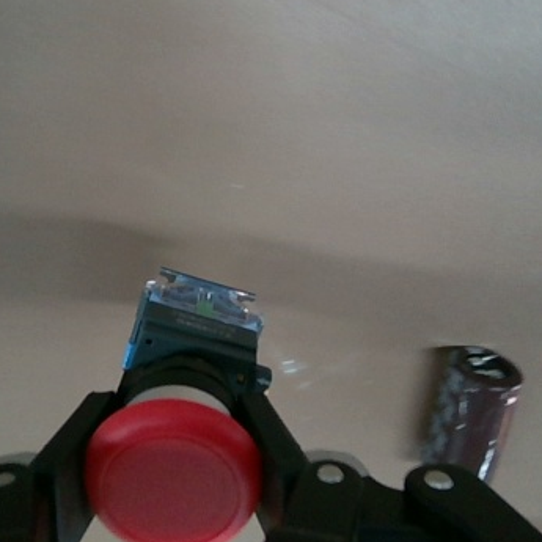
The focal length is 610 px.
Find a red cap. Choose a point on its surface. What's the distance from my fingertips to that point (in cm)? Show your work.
Where the fingertips would meet: at (178, 423), depth ≈ 16.4 cm
Red cap: at (172, 462), depth ≈ 12.1 cm
Forward = object depth − fingertip depth = 12.1 − 16.4 = -4.3 cm
Right of the fingertips ≈ 0.1 cm
Down from the fingertips ≈ -0.8 cm
Straight-line distance = √(forward² + right² + down²) = √((-4.3)² + 0.1² + (-0.8)²) = 4.4 cm
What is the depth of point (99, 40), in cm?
22.2
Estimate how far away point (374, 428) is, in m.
0.279
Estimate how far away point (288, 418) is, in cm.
27.7
